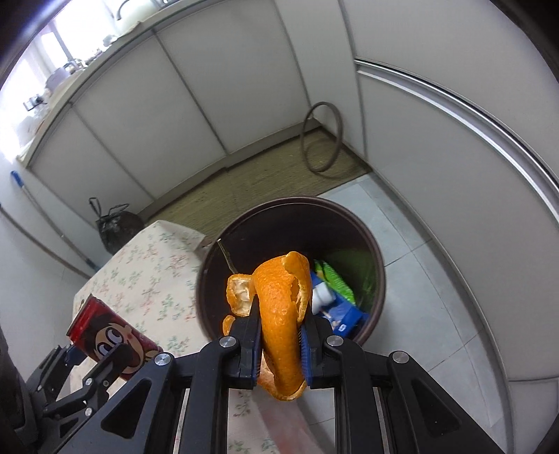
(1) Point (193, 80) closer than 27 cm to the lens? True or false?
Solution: false
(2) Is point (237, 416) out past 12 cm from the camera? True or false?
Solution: true
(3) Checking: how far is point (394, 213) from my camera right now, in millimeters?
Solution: 572 mm
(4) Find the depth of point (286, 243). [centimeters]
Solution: 40.7 cm
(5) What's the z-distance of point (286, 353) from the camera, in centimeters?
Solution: 8.2 cm
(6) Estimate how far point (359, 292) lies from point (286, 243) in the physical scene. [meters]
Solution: 0.165 m
